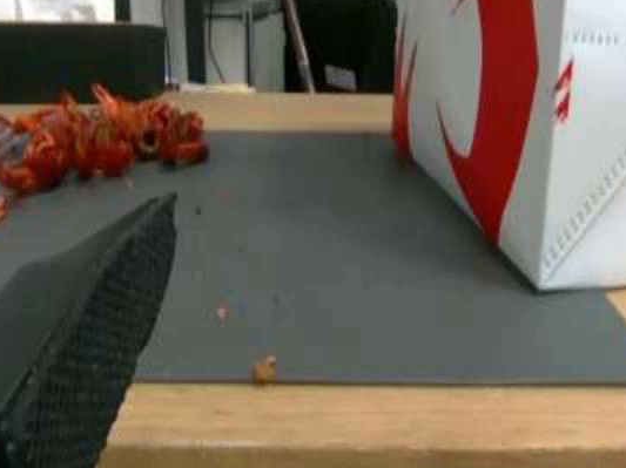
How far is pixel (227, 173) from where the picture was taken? 18.6 inches.
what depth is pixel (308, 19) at 105.7 inches.
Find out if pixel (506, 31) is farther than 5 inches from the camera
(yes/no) Yes.
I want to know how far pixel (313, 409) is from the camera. 8.5 inches.
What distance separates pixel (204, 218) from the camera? 15.1 inches.
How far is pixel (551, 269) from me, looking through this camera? 10.9 inches.
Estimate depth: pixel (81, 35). 28.7 inches.
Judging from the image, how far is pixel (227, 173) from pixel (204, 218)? 3.7 inches.
